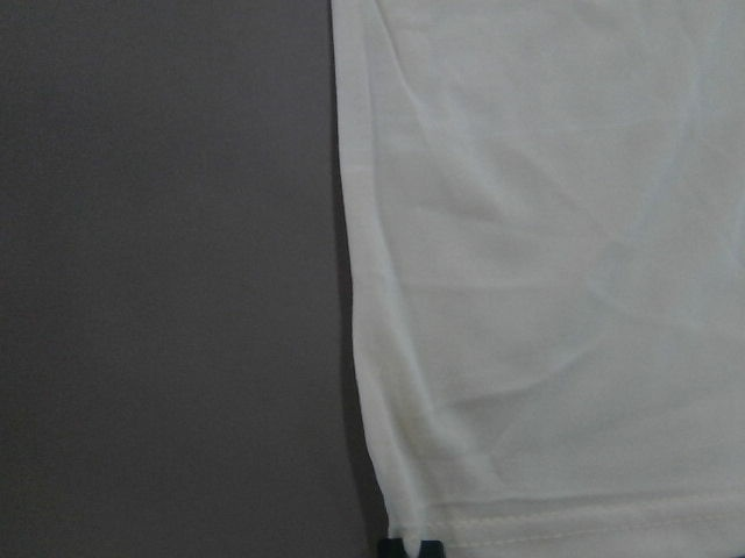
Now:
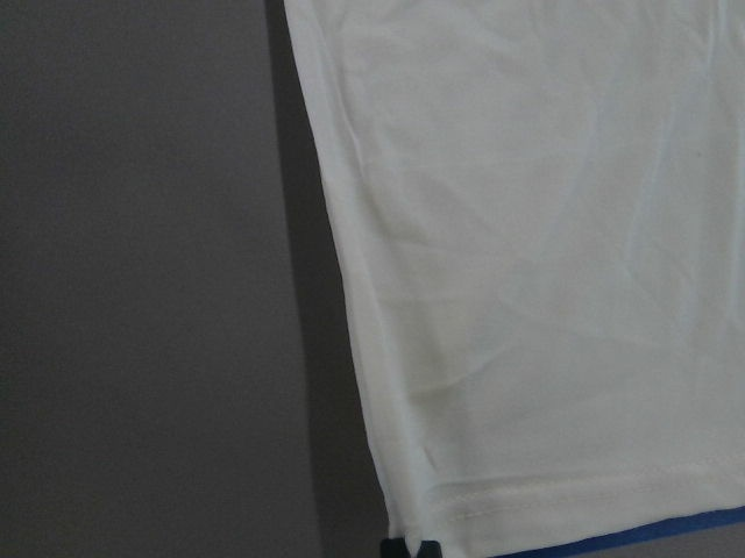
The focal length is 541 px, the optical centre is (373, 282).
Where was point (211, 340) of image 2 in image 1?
[256, 329]
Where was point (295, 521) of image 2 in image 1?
[349, 538]
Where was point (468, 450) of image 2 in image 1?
[548, 462]
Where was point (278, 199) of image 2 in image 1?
[332, 170]
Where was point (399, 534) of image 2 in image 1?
moved
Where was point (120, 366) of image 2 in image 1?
[155, 358]
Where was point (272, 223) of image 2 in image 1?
[326, 198]
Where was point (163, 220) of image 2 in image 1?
[203, 193]
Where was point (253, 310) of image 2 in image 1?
[303, 297]
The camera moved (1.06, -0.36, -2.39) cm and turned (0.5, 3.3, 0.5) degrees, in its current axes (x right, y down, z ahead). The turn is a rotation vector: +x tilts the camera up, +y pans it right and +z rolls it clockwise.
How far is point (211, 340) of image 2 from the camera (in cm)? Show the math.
Same point in image 1: (256, 329)
Lens distortion: small
Without the rotation = (256, 329) rotated by (-0.5, -3.3, -0.5) degrees = (223, 336)
Parallax in x = 223 - 211 = 12 px
Pixels from centre = 223 - 373 = -150 px
Depth = (focal length * move right - pixels from centre * move ahead) / parallax = (541 * 1.06 - (-150) * (-2.39)) / 12 = (573.46 - 358.5) / 12 = 214.96 / 12 = 17.9 cm
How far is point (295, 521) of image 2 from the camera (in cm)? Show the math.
Same point in image 1: (349, 538)
Lens distortion: small
Without the rotation = (349, 538) rotated by (-0.5, -3.3, -0.5) degrees = (320, 545)
Parallax in x = 320 - 295 = 25 px
Pixels from centre = 320 - 373 = -53 px
Depth = (focal length * move right - pixels from centre * move ahead) / parallax = (541 * 1.06 - (-53) * (-2.39)) / 25 = (573.46 - 126.67) / 25 = 446.79 / 25 = 17.9 cm
